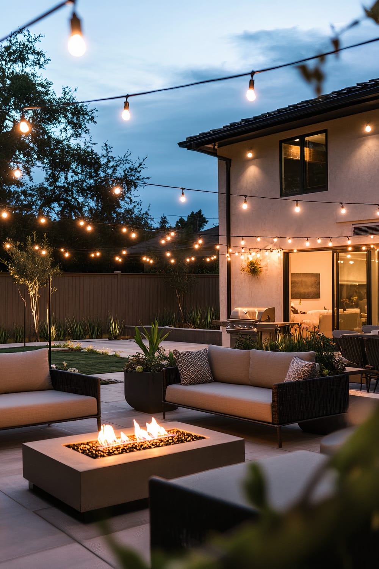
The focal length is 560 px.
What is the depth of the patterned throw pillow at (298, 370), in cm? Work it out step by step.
Endpoints: (288, 369), (318, 369)
Real span ≈ 28.7 cm
Apparent span = 318 - 288 = 30 px
Depth = focal length × real span / apparent span = 560 × 28.7 / 30 = 535.7 cm
